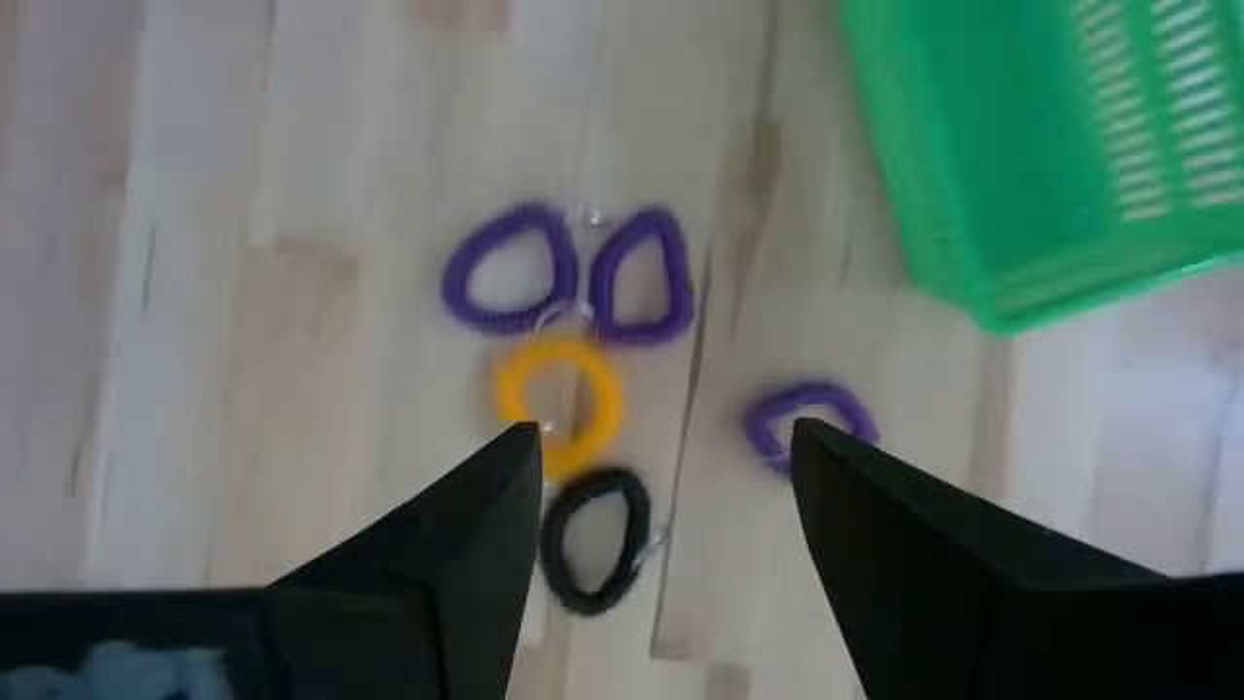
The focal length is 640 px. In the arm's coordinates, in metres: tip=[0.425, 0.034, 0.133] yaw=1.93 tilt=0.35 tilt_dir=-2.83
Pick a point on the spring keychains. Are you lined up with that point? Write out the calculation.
Spring keychains: at (564, 397)
Going straight down, the gripper lands at: (640, 389)
Gap right in the picture ≈ -0.029 m
Gap up in the picture ≈ -0.004 m
Picture right, in the arm's axes = (cos(yaw), sin(yaw)) = (cos(1.93), sin(1.93)) = (-0.352, 0.936)
Picture up, in the arm's axes = (-sin(yaw), cos(yaw)) = (-0.936, -0.352)
Move = gap right × picture right + gap up × picture up = -0.029 × (-0.352, 0.936) + (-0.004) × (-0.936, -0.352) = (0.014, -0.026) m
Target = tip + move = (0.425, 0.034) + (0.014, -0.026) = (0.439, 0.008) m
Distance to move = √(0.014² + (-0.026)²) = 0.030 m
Lined up (within 0.02 m)? 0.030 ≥ 0.02, so no
